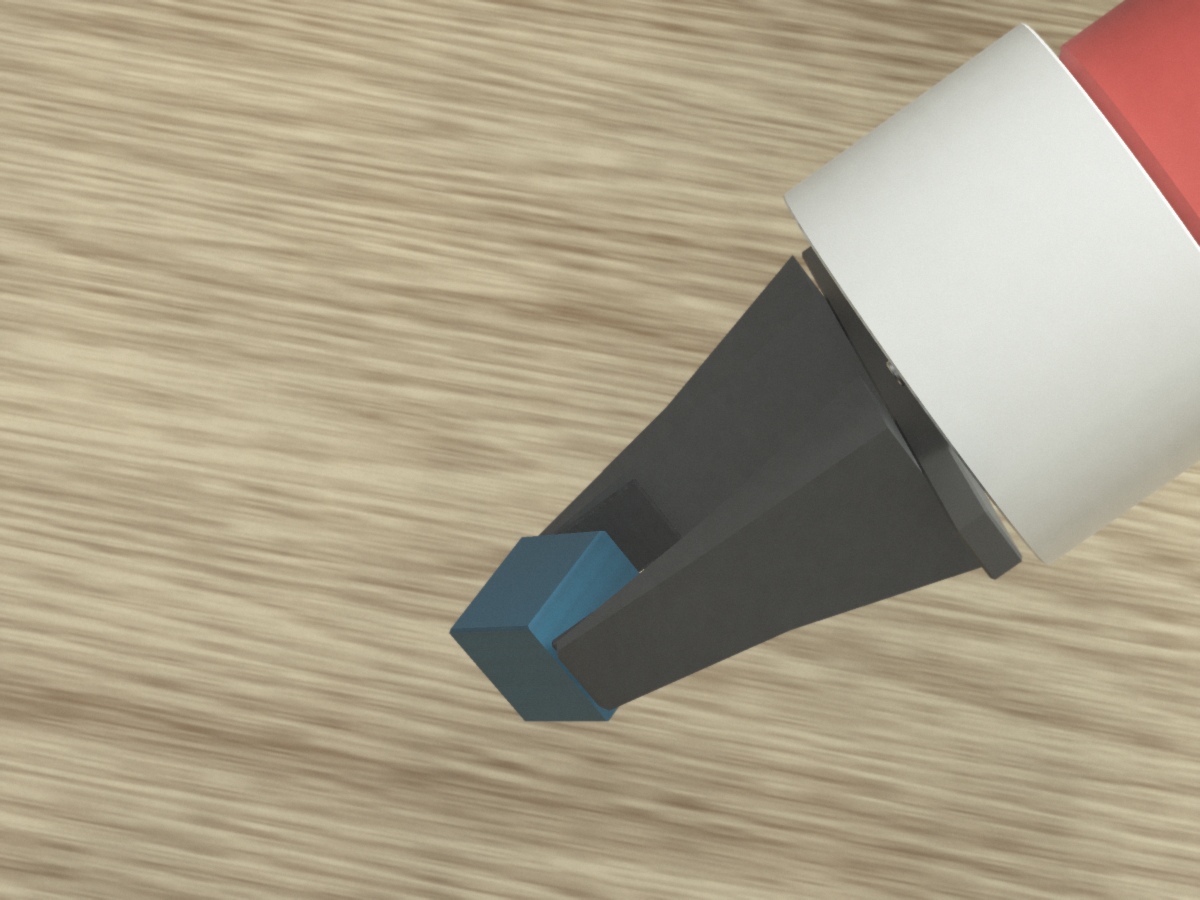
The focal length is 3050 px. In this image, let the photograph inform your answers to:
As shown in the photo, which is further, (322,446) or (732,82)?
(732,82)

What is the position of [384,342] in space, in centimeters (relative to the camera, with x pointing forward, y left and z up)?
(79.3, 5.6, 2.8)

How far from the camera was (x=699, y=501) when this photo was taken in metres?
0.55

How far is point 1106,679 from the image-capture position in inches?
29.51

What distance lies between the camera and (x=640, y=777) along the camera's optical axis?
0.73m

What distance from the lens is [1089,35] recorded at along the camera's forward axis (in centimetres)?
50.7

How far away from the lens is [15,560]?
0.76m

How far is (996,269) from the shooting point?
48.3cm

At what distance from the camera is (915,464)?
48.5cm

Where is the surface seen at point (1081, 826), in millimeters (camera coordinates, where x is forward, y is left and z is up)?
(729, -115, -90)

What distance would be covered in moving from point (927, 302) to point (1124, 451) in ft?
0.14

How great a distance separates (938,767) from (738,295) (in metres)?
0.14

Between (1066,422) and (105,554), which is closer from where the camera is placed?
(1066,422)

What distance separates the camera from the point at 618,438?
78.1 centimetres

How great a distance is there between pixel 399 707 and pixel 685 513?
0.21 m

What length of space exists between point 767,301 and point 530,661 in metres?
0.08

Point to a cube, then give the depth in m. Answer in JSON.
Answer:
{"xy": [537, 615], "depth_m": 0.516}

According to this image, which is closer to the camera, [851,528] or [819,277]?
[851,528]
